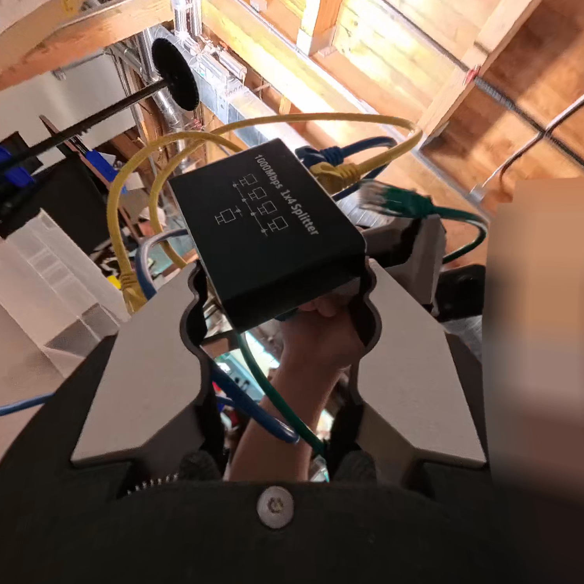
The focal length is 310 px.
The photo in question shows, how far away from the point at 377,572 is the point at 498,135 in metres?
3.05

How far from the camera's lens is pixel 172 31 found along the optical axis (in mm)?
3099

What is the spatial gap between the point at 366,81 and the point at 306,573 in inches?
131.39

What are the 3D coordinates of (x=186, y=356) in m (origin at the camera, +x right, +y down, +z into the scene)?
(-0.028, 0.017, 0.083)

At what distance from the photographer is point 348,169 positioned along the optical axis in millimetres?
166

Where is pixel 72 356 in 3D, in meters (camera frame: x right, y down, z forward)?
(-0.258, 0.076, 0.365)

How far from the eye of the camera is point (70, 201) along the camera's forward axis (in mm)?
976

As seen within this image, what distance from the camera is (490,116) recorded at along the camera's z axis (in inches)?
91.75

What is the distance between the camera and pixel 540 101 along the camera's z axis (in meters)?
2.08

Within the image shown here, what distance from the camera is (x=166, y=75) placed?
197.4cm

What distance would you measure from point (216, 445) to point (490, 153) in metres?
3.05

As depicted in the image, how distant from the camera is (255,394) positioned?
11.437 ft

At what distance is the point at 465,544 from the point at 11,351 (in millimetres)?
376

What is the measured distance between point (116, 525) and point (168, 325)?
2.07 inches

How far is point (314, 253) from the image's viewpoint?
120 mm

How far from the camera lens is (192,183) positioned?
0.14 metres

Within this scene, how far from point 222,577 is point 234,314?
0.08 m

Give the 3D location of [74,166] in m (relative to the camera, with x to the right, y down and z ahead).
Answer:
(-0.649, -0.373, 0.916)
